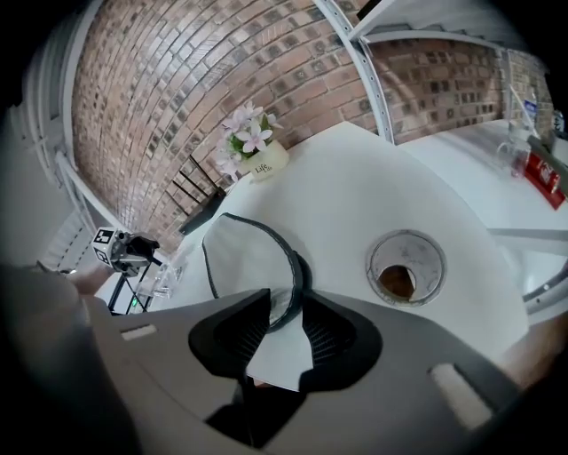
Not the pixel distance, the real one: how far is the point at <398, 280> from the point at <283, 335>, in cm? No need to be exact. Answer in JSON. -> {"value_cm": 11}
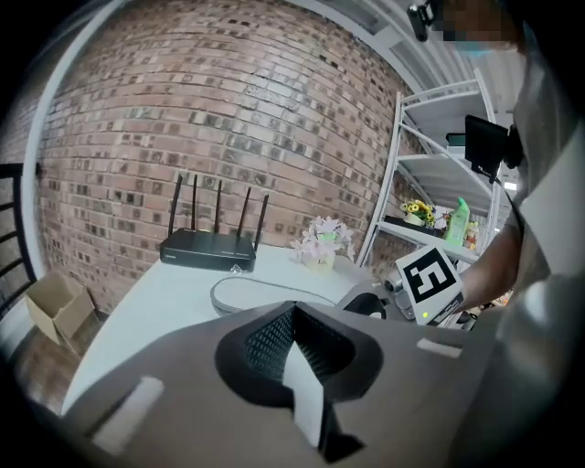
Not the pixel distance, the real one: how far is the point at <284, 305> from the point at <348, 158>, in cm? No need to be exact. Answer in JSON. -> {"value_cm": 76}
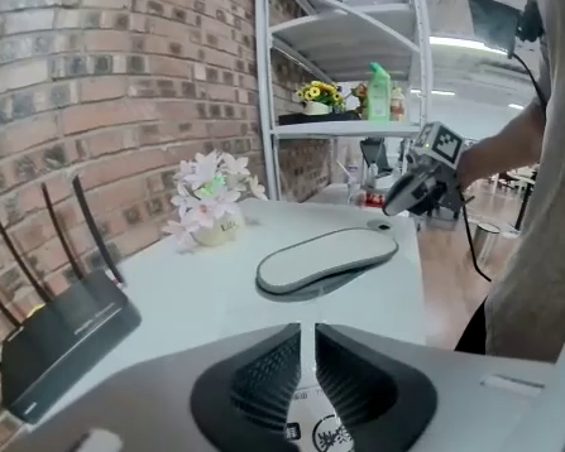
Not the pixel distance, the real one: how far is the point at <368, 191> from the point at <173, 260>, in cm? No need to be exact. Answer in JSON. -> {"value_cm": 98}
